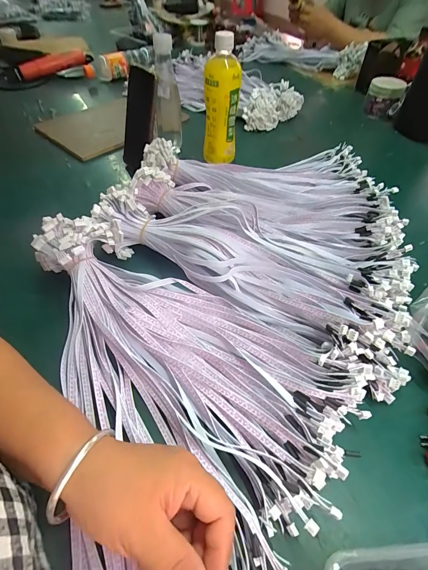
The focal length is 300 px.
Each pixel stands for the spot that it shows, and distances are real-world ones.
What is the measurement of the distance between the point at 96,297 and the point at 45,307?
3.59 inches

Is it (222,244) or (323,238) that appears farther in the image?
(323,238)

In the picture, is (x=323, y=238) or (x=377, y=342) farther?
(x=323, y=238)

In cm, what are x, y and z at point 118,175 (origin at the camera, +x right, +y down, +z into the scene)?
(-19.7, -22.7, 62.6)

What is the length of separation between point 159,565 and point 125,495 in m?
0.040

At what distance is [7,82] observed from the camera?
2.943 feet

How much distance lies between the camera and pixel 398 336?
332 mm

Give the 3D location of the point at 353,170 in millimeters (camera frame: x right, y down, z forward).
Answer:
(255, -210, 555)

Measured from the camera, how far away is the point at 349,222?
0.441 m

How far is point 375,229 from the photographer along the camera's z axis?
0.414 metres

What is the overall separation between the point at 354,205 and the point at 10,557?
1.712ft

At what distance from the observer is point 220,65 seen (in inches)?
19.06

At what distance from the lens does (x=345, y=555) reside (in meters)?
0.211

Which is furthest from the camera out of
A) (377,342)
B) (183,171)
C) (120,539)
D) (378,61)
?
(378,61)

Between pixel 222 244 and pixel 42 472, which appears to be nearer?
pixel 42 472

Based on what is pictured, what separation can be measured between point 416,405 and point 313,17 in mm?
1130

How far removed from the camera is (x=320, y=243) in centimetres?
43.9

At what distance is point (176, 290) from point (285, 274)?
140mm

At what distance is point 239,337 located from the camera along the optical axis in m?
0.341

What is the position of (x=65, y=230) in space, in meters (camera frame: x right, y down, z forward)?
(-0.189, -0.069, 0.385)

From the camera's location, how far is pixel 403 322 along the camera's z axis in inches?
12.45

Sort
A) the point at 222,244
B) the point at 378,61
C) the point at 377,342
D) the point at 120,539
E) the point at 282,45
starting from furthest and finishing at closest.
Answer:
1. the point at 282,45
2. the point at 378,61
3. the point at 222,244
4. the point at 377,342
5. the point at 120,539

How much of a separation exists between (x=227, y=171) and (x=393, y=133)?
0.470 metres
